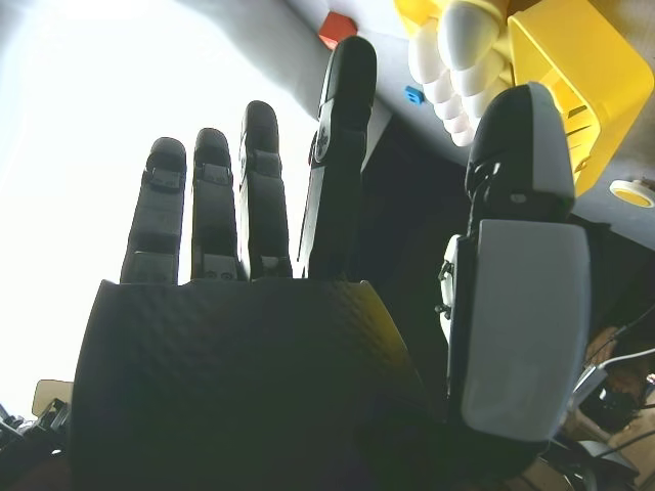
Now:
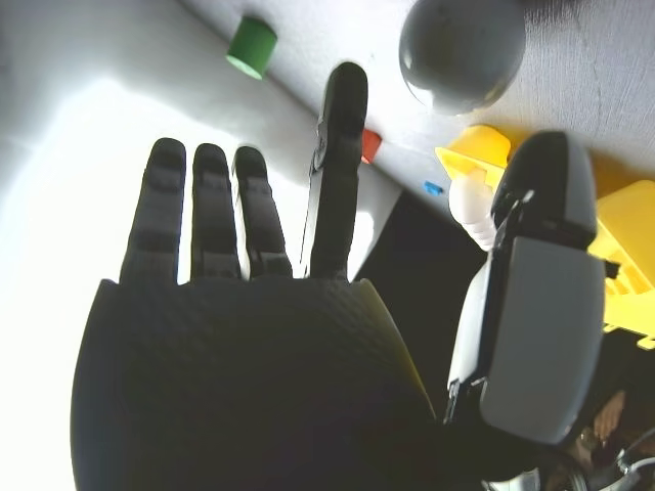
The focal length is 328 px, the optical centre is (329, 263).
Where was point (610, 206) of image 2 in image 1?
[536, 16]
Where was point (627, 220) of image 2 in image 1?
[553, 27]
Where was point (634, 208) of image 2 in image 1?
[560, 17]
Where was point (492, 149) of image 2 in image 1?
out of view
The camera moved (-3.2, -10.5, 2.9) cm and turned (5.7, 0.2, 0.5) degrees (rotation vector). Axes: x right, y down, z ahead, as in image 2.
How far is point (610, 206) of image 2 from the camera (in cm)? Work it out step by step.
Same point in image 1: (536, 16)
Lens distortion: too large to triangulate
Depth ~ 18.0 cm
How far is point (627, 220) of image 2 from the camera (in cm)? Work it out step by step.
Same point in image 1: (553, 27)
Lens distortion: too large to triangulate
Depth ~ 17.8 cm
